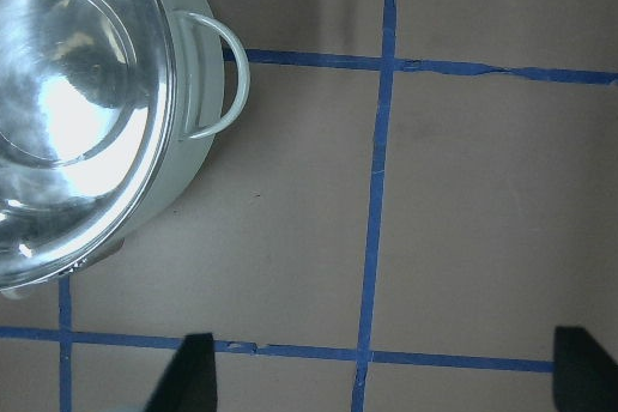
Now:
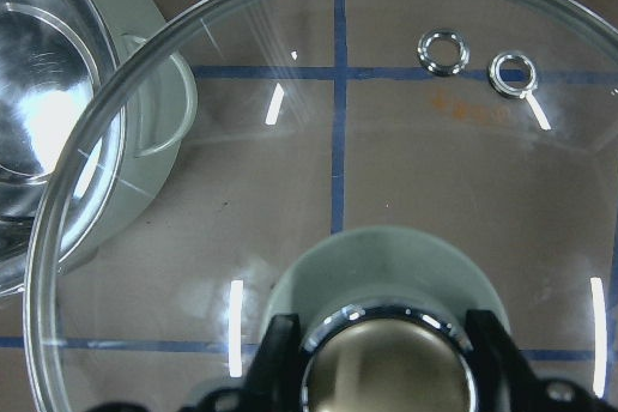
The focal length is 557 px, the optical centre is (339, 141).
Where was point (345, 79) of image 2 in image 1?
[392, 70]
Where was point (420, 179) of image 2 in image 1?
[464, 180]
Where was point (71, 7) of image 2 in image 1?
out of view
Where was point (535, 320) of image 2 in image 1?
hidden
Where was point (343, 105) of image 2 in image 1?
[388, 100]
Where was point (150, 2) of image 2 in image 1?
out of view
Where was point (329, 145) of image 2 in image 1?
[372, 141]
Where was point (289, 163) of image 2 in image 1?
[328, 158]
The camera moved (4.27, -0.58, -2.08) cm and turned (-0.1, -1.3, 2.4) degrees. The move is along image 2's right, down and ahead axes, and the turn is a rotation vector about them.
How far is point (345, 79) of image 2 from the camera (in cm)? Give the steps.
In image 1: (392, 70)
Lens distortion: small
Without the rotation = (392, 70) rotated by (0.1, 1.3, -2.4) degrees = (402, 66)
Disparity in x = 402 − 345 = 57 px
Pixels from centre = 402 − 339 = 63 px
Depth = (focal length × move right − pixels from centre × move ahead) ÷ disparity = (557 × 4.27 − 63 × (-2.08)) ÷ 57 = (2378.39 − (-131.04)) ÷ 57 = 2509.43 ÷ 57 = 44.0 cm
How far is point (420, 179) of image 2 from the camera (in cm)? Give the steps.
In image 1: (464, 180)
Lens distortion: small
Without the rotation = (464, 180) rotated by (0.1, 1.3, -2.4) degrees = (479, 174)
Disparity in x = 479 − 420 = 59 px
Pixels from centre = 479 − 339 = 140 px
Depth = (focal length × move right − pixels from centre × move ahead) ÷ disparity = (557 × 4.27 − 140 × (-2.08)) ÷ 59 = (2378.39 − (-291.2)) ÷ 59 = 2669.59 ÷ 59 = 45.2 cm
